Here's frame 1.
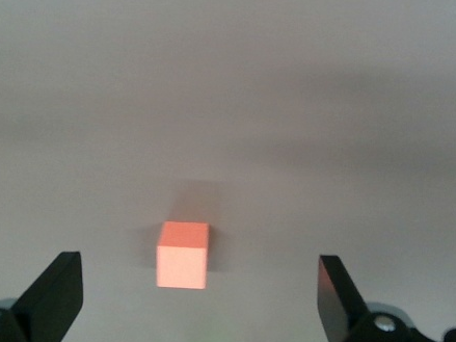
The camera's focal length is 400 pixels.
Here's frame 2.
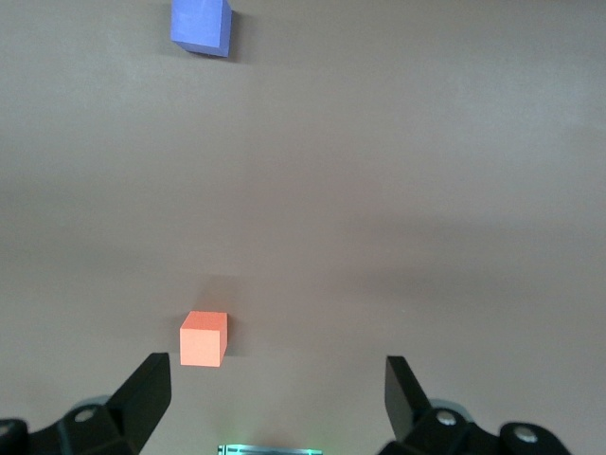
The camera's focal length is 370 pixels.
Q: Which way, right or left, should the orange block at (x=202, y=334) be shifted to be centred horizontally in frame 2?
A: right
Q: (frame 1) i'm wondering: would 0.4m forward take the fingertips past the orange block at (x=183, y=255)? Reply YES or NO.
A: YES
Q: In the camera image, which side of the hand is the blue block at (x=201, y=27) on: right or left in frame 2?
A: left
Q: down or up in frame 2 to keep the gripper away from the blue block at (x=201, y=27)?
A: down
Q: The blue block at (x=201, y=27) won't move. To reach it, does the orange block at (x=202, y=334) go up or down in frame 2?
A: up
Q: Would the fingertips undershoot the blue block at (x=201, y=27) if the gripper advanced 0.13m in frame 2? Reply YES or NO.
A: YES
